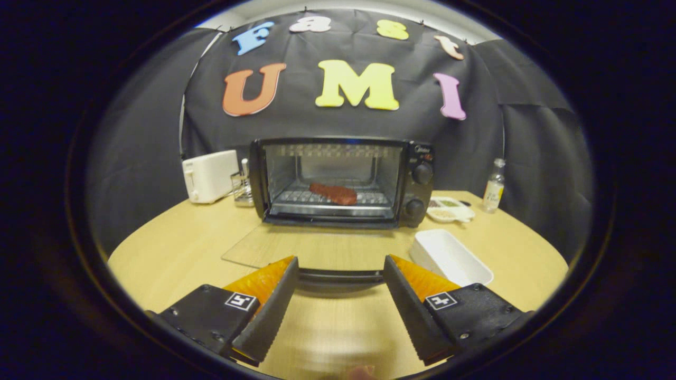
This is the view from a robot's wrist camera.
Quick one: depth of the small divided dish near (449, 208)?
The distance between the lens and the small divided dish near (449, 208) is 40.6 cm.
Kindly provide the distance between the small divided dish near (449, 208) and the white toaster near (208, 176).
The vector from the small divided dish near (449, 208) to the white toaster near (208, 176) has a length of 71.1 cm.
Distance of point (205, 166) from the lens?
The distance from the camera to point (205, 166) is 37.2 cm.
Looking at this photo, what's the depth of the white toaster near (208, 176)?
The white toaster near (208, 176) is at a depth of 39.0 cm.
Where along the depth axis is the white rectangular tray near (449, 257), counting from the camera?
In camera coordinates, the white rectangular tray near (449, 257) has a depth of 22.5 cm.
